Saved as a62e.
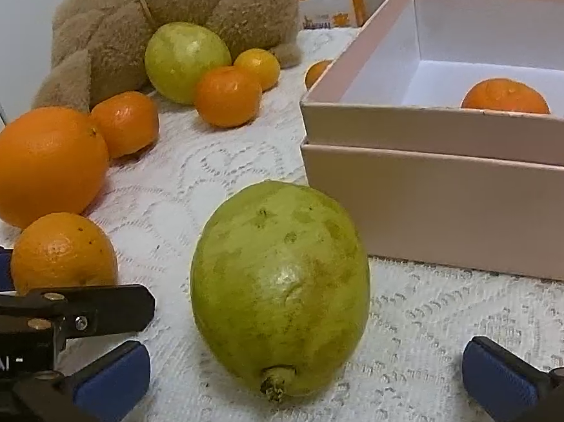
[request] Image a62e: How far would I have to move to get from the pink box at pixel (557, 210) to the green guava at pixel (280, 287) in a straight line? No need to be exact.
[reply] ~94 mm.
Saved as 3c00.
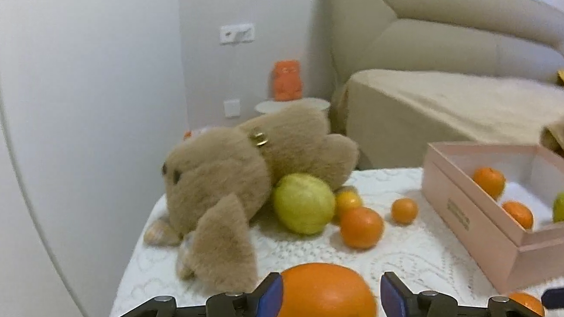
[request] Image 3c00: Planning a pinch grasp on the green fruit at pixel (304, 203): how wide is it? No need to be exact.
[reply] ~64 mm.
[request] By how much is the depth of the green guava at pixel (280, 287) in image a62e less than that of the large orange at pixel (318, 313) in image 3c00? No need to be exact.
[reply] 32 mm.
